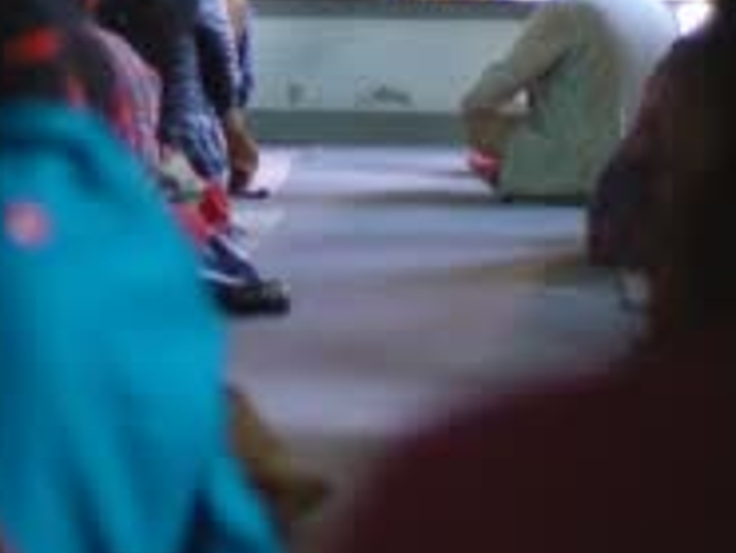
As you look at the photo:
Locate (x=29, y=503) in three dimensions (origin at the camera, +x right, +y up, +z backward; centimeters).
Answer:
(-25, -17, -225)

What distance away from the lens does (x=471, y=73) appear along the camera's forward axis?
10046 mm

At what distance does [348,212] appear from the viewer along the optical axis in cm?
800

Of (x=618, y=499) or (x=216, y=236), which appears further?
(x=216, y=236)

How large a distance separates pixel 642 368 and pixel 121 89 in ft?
13.1

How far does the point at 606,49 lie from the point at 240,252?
6.13 feet

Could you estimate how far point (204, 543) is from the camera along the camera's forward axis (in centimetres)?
244

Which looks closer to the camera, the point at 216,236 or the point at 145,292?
the point at 145,292

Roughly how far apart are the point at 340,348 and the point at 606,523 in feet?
15.2

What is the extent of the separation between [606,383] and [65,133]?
4.22 ft

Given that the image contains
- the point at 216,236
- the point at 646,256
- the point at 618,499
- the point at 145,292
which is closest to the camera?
the point at 618,499

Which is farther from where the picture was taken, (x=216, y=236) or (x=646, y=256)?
(x=216, y=236)

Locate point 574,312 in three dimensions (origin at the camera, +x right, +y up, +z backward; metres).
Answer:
(0.42, -0.07, -6.24)

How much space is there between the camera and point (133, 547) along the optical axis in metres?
2.34

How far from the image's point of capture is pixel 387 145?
10.1 metres

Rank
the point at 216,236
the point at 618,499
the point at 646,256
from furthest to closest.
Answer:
1. the point at 216,236
2. the point at 646,256
3. the point at 618,499

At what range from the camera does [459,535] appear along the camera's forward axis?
1082 millimetres

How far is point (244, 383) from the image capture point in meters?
5.28

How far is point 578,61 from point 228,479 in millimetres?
5602

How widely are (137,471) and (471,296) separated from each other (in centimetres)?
415

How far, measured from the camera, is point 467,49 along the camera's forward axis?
32.8 feet

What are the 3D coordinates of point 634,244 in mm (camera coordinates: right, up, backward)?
(472, 58, -5472)

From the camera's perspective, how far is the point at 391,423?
4882 millimetres
